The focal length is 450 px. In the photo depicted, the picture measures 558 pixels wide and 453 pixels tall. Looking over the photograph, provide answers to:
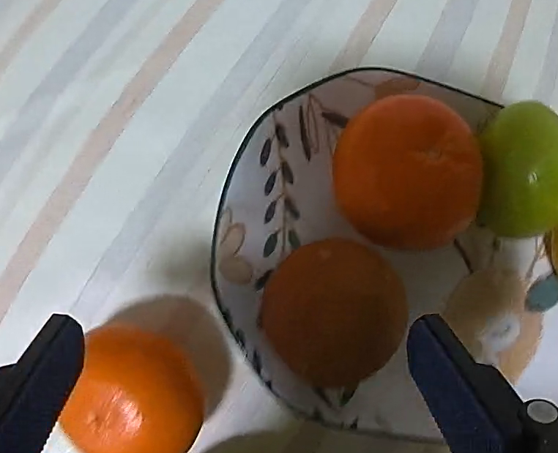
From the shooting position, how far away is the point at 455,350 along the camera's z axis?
0.315ft

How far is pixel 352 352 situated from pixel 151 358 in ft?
0.23

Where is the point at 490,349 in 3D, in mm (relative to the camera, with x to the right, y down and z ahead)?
(107, 63, 203)

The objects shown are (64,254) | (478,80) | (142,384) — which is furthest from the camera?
(478,80)

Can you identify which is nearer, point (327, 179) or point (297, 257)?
point (297, 257)

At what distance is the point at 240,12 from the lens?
224mm

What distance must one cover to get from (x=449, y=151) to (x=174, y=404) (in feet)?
0.45

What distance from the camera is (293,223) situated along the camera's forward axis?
200 mm

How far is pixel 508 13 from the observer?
24.2 centimetres

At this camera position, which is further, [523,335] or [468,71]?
[468,71]

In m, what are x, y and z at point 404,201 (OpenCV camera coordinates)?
(0.046, -0.009, 0.160)

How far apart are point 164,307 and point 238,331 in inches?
1.78

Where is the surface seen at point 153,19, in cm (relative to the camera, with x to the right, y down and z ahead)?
(-6.7, -11.2, 21.9)

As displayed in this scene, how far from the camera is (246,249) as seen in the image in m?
0.19

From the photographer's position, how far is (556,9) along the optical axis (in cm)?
24.9

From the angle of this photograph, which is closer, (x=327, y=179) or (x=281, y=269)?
(x=281, y=269)

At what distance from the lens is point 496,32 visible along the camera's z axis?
0.784 ft

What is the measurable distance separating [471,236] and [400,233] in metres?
0.07

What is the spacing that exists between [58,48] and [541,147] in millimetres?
245

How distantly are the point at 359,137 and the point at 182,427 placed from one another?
128 millimetres

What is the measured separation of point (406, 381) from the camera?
0.20m

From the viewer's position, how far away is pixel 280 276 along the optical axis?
0.515 feet

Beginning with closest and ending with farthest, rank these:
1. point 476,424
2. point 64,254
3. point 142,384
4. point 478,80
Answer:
point 476,424 → point 142,384 → point 64,254 → point 478,80
